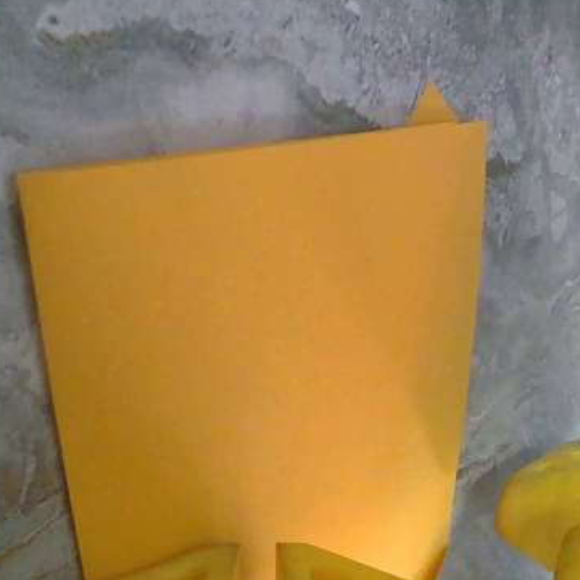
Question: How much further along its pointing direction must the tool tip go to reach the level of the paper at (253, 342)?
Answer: approx. 1.1 cm

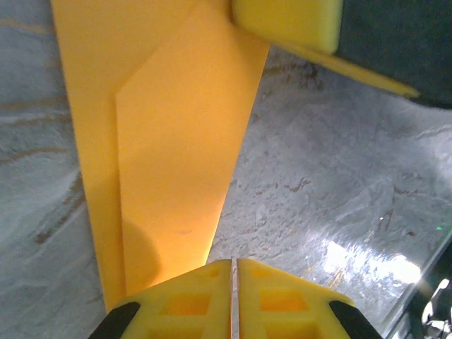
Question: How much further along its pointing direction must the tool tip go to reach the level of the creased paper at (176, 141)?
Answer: approx. 1.5 cm

